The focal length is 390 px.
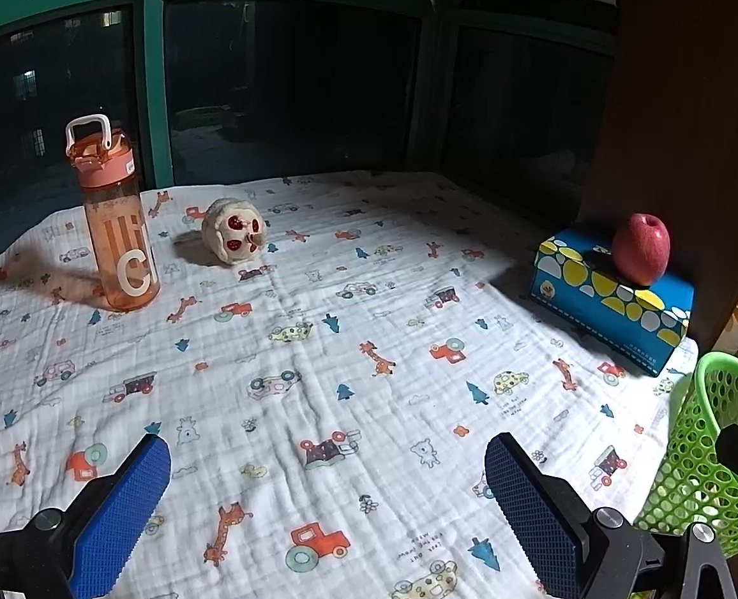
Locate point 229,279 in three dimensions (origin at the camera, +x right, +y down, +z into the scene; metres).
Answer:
(-0.179, -0.028, 0.485)

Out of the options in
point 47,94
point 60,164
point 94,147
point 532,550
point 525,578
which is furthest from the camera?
point 60,164

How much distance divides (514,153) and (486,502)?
0.731 m

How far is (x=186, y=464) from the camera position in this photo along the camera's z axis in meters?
0.265

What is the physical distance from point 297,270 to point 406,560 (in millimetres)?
383

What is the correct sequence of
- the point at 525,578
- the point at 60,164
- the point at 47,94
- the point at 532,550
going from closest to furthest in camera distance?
the point at 532,550
the point at 525,578
the point at 47,94
the point at 60,164

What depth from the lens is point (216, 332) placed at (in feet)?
1.305

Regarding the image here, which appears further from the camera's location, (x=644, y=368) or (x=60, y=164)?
(x=60, y=164)

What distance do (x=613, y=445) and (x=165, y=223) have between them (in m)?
0.697

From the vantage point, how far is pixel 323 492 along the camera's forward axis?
0.869ft

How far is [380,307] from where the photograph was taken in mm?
464

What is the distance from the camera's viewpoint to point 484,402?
0.356m

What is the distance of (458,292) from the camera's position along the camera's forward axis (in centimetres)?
50.9

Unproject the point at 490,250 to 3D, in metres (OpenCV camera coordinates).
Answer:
(0.201, -0.082, 0.624)

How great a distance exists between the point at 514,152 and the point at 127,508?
0.878 m

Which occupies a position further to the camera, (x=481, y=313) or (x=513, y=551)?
(x=481, y=313)

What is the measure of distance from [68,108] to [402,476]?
2.209ft

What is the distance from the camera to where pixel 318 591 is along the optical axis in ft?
0.658

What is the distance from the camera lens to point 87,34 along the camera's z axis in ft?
1.236

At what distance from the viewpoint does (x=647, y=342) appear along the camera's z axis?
39.3cm

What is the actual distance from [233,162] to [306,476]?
59.2 cm

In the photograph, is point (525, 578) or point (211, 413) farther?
point (211, 413)

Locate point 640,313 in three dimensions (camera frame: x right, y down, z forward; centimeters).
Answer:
(32.6, 1.0, 38.8)
